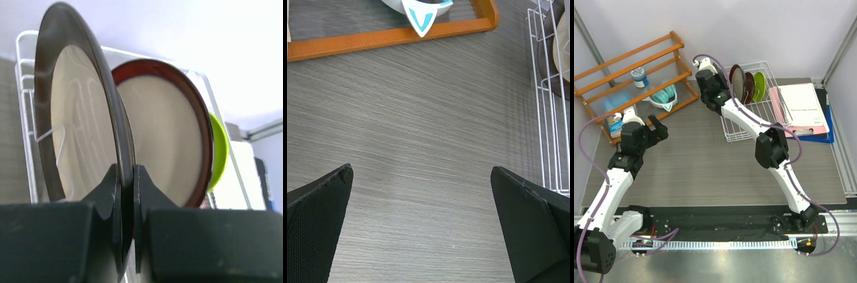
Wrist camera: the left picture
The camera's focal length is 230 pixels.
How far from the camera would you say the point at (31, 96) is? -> ~0.319 m
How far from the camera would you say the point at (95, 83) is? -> ~0.168 m
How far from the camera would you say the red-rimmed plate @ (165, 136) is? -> ~0.240 m
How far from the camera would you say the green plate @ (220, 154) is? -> ~0.324 m
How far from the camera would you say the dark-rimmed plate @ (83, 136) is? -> ~0.208 m
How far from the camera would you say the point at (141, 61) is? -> ~0.254 m
